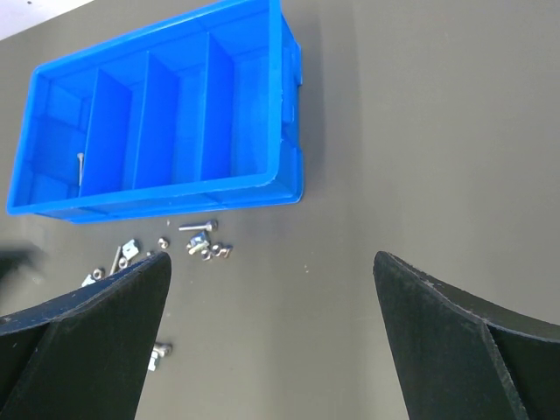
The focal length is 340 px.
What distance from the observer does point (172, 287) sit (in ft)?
1.284

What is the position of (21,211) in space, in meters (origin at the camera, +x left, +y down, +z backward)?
(0.297, -0.002, -0.390)

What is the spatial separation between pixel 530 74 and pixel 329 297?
0.268 meters

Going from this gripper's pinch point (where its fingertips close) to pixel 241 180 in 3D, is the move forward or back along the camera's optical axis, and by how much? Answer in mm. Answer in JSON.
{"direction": "forward", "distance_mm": 142}

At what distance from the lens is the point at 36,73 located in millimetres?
437

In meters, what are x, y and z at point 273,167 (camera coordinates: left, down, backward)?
(0.005, -0.037, -0.281)

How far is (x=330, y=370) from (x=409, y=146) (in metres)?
0.221

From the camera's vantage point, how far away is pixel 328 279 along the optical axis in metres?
0.328

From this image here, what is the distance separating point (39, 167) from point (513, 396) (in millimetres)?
513

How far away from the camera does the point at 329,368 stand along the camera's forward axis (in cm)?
31.0

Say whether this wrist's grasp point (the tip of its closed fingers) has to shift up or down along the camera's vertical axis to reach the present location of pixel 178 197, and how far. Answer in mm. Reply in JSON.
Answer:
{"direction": "up", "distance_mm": 35}

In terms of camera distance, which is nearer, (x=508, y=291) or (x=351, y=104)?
(x=508, y=291)

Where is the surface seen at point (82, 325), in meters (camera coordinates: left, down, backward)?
(0.049, 0.028, -0.084)

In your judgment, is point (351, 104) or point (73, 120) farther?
point (73, 120)

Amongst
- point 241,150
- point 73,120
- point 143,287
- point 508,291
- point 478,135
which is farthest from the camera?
point 73,120

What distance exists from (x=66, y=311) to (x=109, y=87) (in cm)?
44.0

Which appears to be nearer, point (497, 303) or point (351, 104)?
point (497, 303)

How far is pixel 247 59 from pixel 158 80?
0.110m

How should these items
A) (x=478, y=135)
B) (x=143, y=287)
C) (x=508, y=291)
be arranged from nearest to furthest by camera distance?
1. (x=143, y=287)
2. (x=508, y=291)
3. (x=478, y=135)

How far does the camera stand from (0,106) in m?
0.610

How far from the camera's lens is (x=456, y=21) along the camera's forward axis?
13.20 inches

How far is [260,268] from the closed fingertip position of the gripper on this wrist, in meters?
0.211

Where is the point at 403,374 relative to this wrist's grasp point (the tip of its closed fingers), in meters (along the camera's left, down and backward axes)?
(-0.045, 0.034, 0.035)

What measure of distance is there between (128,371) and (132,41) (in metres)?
0.386

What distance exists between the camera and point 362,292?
31.4cm

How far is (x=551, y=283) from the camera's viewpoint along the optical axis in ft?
0.861

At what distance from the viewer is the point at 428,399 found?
3.75 inches
